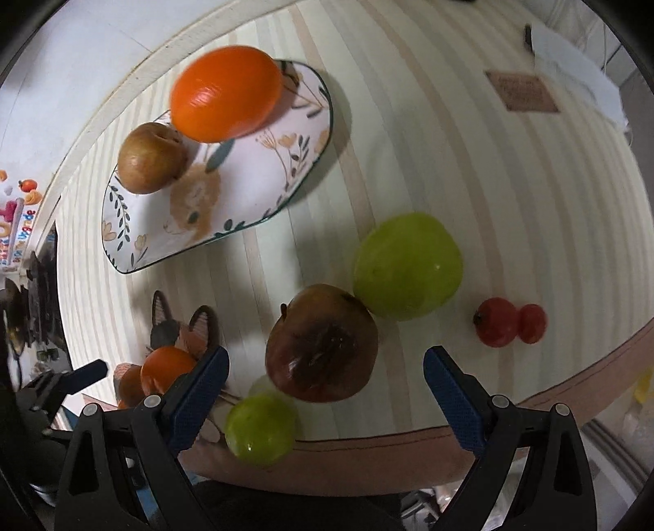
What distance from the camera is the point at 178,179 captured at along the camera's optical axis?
19.3 centimetres

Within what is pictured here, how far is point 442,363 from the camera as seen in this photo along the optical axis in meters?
0.090

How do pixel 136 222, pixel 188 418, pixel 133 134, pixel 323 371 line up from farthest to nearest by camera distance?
pixel 136 222 > pixel 133 134 > pixel 323 371 > pixel 188 418

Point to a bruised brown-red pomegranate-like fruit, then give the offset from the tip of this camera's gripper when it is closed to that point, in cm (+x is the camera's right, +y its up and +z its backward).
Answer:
(321,343), offset (-0.3, 0.7, 1.7)

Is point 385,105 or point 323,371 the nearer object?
point 323,371

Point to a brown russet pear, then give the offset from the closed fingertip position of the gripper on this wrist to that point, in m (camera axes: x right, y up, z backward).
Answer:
(151,159), offset (-0.137, 0.128, -0.017)

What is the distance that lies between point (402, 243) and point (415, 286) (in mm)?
21

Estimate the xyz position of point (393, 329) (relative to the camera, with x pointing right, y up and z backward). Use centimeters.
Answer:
(4.4, -3.4, -16.0)

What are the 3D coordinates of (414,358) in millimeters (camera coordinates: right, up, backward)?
(59, -54, -156)

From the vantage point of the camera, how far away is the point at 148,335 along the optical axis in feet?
0.713

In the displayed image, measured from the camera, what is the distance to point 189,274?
198 millimetres

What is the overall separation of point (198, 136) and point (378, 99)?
0.136m

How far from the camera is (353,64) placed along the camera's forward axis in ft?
0.523

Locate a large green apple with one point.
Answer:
[406,266]

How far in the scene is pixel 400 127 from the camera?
15.4 centimetres

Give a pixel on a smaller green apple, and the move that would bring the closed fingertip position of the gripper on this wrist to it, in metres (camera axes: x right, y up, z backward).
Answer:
(261, 428), offset (-0.043, -0.063, -0.012)

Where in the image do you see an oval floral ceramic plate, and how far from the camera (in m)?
(261,179), 0.170 m

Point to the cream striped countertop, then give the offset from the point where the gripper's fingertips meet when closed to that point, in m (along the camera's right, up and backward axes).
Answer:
(469, 184), offset (0.097, 0.101, -0.015)

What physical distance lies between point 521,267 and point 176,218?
277 millimetres

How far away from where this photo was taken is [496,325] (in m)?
0.124

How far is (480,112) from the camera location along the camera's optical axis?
138 millimetres

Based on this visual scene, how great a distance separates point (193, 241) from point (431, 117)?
19.9cm

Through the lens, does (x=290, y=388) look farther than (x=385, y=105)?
No
